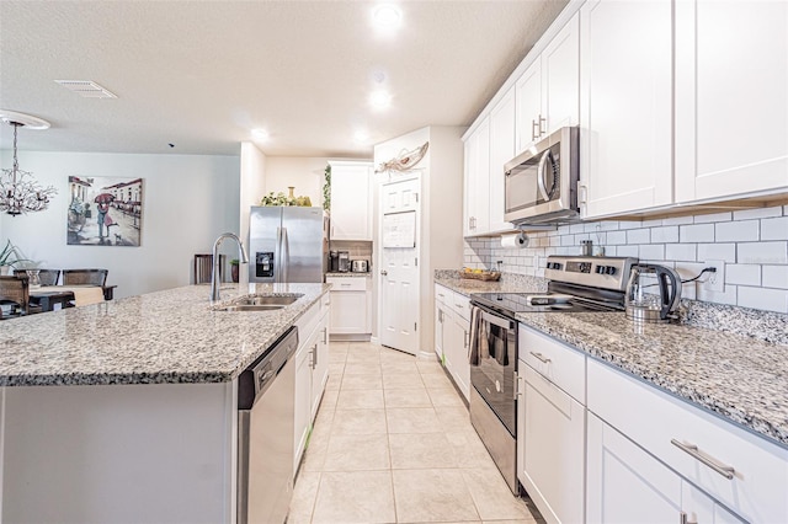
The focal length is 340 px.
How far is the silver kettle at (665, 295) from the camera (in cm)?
136.2
